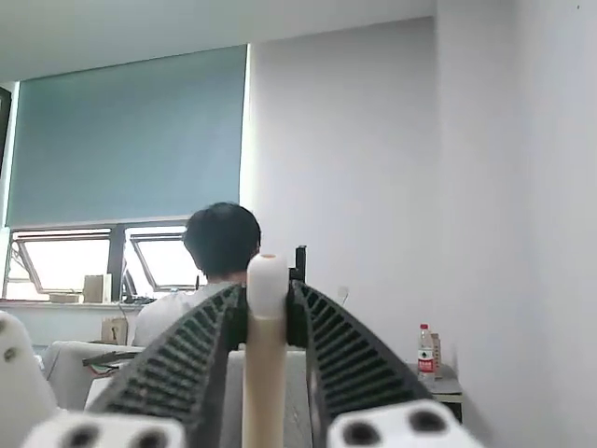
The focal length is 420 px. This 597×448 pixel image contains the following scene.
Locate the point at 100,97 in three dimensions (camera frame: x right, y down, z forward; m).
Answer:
(-1.245, -0.789, 2.736)

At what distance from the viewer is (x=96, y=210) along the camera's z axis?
2547mm

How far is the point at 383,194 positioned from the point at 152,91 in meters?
1.58

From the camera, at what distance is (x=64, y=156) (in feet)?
8.95

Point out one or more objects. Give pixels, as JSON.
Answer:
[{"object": "white stick", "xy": [266, 383]}]

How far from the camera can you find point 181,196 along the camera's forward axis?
2.37 metres

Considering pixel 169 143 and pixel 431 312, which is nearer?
pixel 431 312

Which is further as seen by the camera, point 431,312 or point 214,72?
point 214,72

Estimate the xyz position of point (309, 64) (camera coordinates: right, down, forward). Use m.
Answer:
(0.084, -0.829, 2.264)

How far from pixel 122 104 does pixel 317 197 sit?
145.9 centimetres

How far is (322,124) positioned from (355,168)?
0.30 metres

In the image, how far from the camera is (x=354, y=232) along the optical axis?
198.1cm

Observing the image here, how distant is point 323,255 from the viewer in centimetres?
200.6

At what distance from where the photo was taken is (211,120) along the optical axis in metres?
2.41

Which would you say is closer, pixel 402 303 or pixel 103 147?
pixel 402 303

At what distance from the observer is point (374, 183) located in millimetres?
2000

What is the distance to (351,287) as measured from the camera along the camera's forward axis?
1.93 m

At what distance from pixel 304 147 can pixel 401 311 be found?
3.062ft
